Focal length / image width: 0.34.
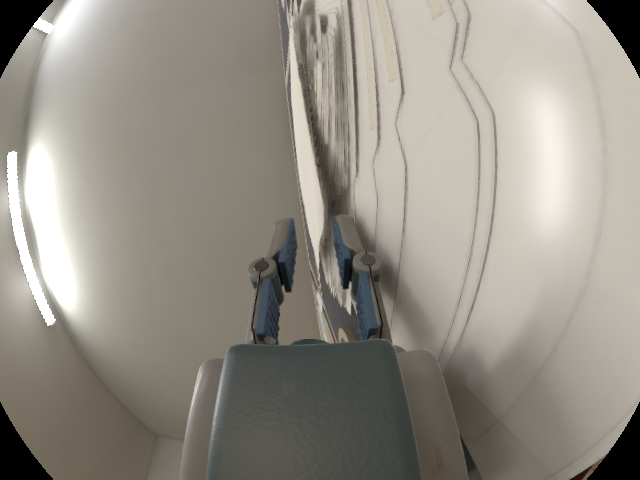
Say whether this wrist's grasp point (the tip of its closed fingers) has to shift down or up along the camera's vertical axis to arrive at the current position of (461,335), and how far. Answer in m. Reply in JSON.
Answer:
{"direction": "down", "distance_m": 0.029}

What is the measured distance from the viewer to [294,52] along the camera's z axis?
16.1 centimetres

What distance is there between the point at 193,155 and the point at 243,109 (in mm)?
245

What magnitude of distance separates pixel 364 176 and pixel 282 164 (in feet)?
2.192

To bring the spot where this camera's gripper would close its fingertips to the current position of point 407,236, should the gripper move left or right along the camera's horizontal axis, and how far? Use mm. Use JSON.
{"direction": "right", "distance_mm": 40}

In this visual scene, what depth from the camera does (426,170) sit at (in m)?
0.064

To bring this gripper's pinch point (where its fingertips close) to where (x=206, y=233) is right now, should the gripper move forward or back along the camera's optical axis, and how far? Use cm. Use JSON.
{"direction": "forward", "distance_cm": 60.3}

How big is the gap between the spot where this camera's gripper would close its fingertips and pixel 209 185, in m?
0.714

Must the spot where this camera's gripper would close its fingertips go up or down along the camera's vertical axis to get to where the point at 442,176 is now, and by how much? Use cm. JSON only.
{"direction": "up", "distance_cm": 2.2}

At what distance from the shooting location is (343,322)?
0.278m

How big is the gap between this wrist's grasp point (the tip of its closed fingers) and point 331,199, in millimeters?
54

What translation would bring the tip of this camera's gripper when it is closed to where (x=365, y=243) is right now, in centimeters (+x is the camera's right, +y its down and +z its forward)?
(3.2, -0.1, -0.1)

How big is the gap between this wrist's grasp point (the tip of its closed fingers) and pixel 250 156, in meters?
0.678

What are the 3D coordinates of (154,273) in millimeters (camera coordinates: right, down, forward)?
(-715, 145, 735)

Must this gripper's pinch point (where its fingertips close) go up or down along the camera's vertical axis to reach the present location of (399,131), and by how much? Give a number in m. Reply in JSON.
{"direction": "up", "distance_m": 0.045}

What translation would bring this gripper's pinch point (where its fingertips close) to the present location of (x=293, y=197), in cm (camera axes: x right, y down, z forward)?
(-9.2, -15.6, 62.7)

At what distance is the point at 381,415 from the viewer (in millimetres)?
23

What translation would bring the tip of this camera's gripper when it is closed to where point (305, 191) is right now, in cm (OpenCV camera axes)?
(-1.8, -7.5, 17.9)

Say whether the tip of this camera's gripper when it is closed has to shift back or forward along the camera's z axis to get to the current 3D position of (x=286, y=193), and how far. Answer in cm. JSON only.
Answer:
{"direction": "forward", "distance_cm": 61.8}

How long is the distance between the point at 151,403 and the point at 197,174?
1738mm
